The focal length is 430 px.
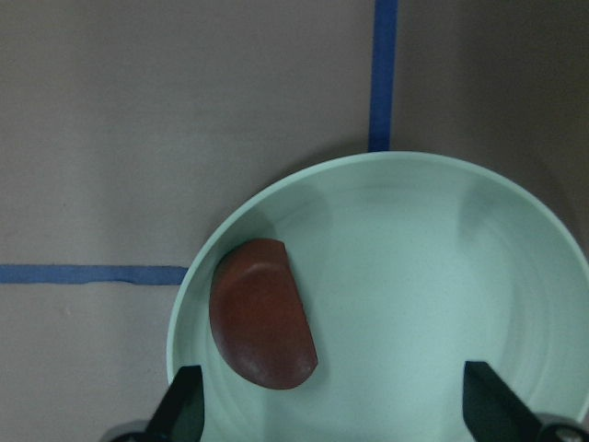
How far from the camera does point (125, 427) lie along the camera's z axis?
234 mm

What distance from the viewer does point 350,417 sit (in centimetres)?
22.7

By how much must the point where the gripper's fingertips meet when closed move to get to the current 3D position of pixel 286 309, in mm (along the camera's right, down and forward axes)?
(-17, -22, 15)

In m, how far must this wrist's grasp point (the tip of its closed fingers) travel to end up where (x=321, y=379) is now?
0.065

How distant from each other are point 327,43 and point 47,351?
0.677 feet

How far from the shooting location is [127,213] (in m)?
0.203

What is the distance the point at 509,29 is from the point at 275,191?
12.3 cm

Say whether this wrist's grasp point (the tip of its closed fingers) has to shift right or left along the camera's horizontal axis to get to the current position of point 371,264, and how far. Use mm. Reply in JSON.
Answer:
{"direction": "right", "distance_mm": 23}

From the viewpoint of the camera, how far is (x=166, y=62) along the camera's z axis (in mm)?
186

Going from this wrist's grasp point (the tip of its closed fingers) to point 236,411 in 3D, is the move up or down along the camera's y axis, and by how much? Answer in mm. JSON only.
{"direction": "down", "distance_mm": 39}

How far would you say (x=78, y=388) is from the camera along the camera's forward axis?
0.227 m

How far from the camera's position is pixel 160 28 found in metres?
0.182

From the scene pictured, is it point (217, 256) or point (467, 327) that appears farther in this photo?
point (467, 327)

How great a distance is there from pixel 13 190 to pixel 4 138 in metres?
0.024

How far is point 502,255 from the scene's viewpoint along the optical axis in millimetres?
199

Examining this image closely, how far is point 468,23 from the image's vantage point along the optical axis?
0.182 m

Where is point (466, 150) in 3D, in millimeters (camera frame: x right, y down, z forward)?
(77, -33, 196)

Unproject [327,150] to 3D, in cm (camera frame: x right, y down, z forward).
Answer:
(1.4, -3.3, 19.5)

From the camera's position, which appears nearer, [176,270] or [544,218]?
[544,218]

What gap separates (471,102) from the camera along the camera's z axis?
0.190 m

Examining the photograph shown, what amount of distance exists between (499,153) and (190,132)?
14.1cm

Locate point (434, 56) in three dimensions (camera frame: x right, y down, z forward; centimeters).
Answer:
(6.0, -7.2, 18.5)

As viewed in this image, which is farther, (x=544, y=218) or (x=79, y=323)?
(x=79, y=323)

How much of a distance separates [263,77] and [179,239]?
0.281 feet

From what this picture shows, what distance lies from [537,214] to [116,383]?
222 mm
